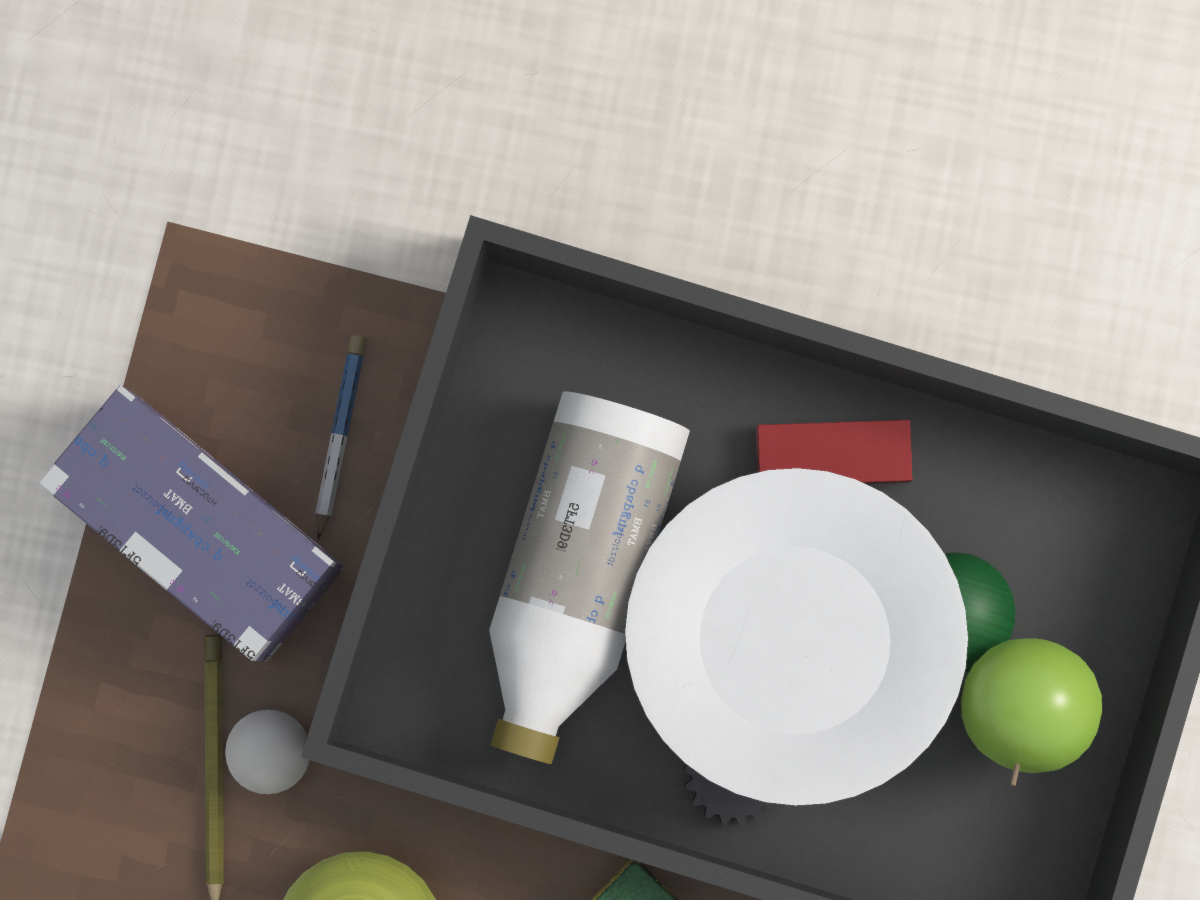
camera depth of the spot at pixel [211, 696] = 5 ft.
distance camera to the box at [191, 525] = 5 ft.
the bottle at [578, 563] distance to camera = 5 ft.
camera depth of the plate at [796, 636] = 5 ft.
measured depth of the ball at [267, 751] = 5 ft.
